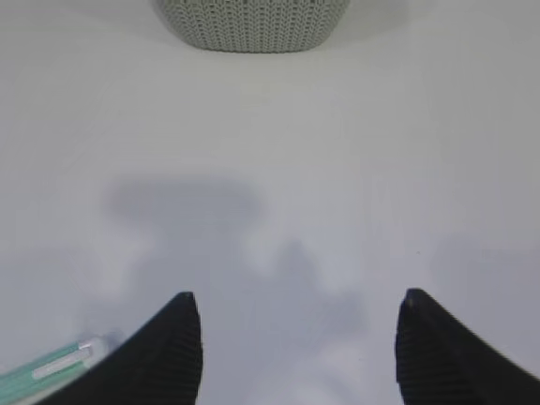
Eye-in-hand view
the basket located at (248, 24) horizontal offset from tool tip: Left: 2.8 cm.
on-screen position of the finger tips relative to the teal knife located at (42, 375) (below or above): Above.
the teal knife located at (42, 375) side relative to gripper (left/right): Left.
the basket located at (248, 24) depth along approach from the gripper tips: 23.5 cm.
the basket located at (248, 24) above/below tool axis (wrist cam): Up: 5.6 cm.
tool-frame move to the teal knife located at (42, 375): Left: 13.2 cm / down: 10.7 cm / forward: 8.9 cm.
